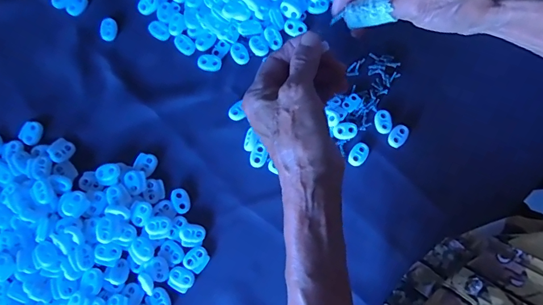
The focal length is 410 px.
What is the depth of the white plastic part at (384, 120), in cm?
37.9
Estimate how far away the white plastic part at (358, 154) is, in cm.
37.3
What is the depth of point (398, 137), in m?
0.375
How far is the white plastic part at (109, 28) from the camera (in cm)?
39.5
